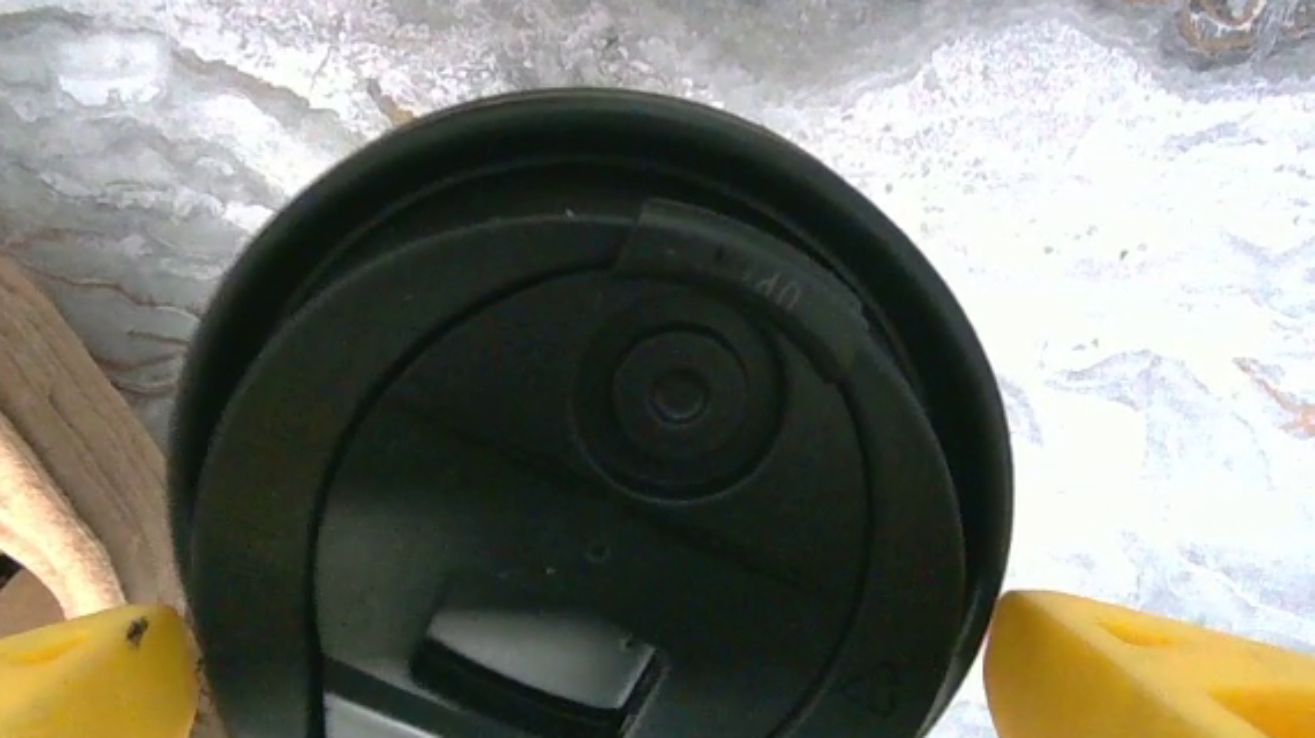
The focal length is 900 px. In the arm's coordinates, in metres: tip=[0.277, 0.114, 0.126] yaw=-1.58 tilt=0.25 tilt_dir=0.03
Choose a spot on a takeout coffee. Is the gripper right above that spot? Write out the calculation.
Takeout coffee: pixel (598, 487)
Going straight down, the gripper lands at: (590, 644)
Offset right in the picture ≈ 0.001 m
Offset up in the picture ≈ 0.022 m
Picture right, in the arm's axes = (cos(yaw), sin(yaw)) = (cos(-1.58), sin(-1.58)) = (-0.009, -1.000)
Picture up, in the arm's axes = (-sin(yaw), cos(yaw)) = (1.000, -0.009)
Move = offset right × picture right + offset up × picture up = 0.001 × (-0.009, -1.000) + 0.022 × (1.000, -0.009) = (0.022, -0.001) m
Goal = tip + move = (0.277, 0.114) + (0.022, -0.001) = (0.299, 0.113) m
Length of the move = √(0.022² + (-0.001)²) = 0.022 m
Lined up (within 0.02 m)? 0.022 ≥ 0.02, so no
